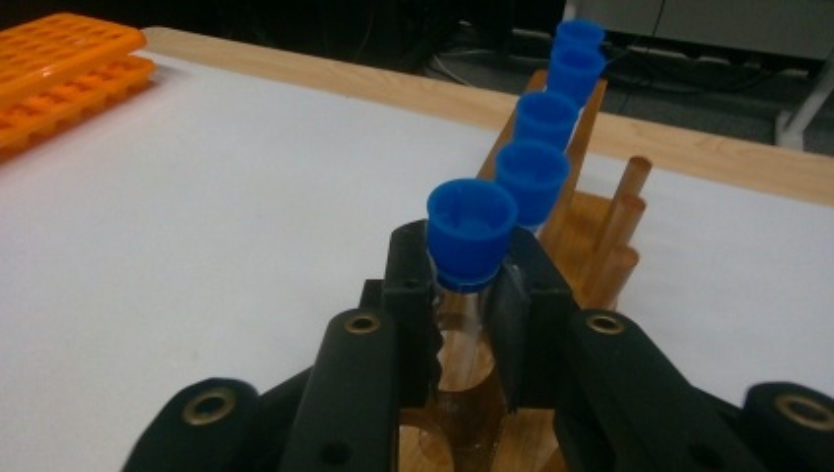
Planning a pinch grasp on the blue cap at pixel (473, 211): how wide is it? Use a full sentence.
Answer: A gripper closing on the blue cap at pixel (473, 211) needs an opening of about 1.5 cm.
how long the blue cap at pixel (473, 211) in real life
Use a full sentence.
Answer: Measured along its longest side, the blue cap at pixel (473, 211) is about 2.2 cm.
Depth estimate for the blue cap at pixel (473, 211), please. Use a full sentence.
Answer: The blue cap at pixel (473, 211) is at a depth of 8.4 cm.
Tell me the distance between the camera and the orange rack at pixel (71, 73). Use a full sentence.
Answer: Seen from the camera, the orange rack at pixel (71, 73) lies at a depth of 34.4 cm.
